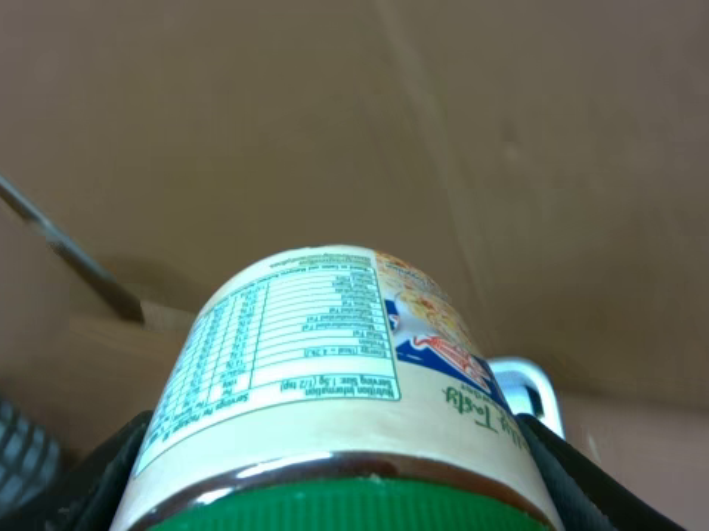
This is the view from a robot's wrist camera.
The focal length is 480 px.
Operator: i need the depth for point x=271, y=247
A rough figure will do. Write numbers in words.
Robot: Forty-one centimetres
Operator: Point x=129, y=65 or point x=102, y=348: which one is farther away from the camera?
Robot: Point x=102, y=348
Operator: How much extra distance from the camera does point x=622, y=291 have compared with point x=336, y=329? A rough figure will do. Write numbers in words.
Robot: Twenty centimetres
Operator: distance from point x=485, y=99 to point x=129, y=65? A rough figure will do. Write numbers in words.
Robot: Twenty-six centimetres
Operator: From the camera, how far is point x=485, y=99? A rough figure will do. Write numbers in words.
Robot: Twenty-three centimetres
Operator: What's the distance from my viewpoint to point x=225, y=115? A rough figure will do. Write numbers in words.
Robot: Thirty-two centimetres
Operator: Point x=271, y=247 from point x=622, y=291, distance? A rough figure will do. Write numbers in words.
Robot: Twenty-seven centimetres
